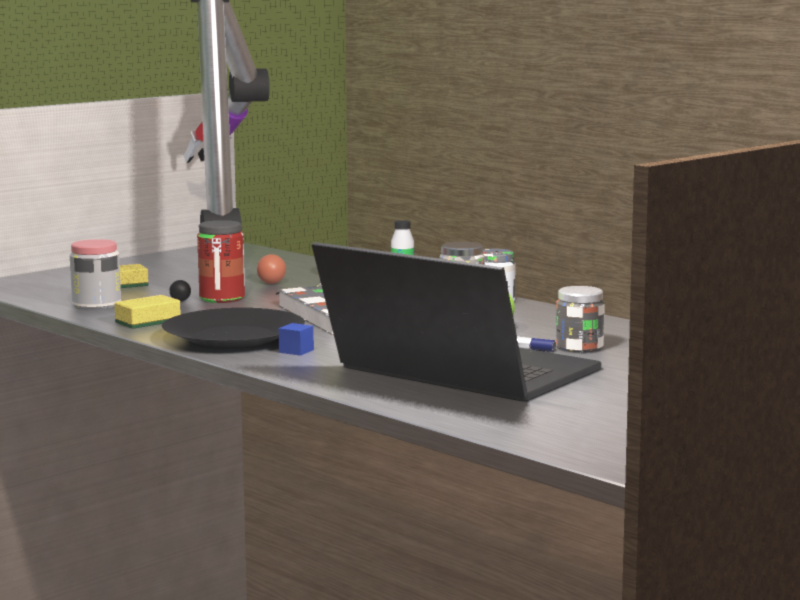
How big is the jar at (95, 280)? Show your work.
Real span ≈ 12.4 cm
Edges: (93, 239), (97, 308)
Span in the image = √((97 − 93)² + (308 − 239)²) = 69 px
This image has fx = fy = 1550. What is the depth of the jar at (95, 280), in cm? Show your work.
Distance from the camera = focal length × real span / span in the image = 1550 × 12.4 / 69 = 278.6 cm
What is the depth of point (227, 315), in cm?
265.6
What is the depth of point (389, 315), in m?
2.259
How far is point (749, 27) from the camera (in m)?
5.116
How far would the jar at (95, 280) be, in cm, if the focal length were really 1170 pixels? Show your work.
Distance from the camera = focal length × real span / span in the image = 1170 × 12.4 / 69 = 210.3 cm
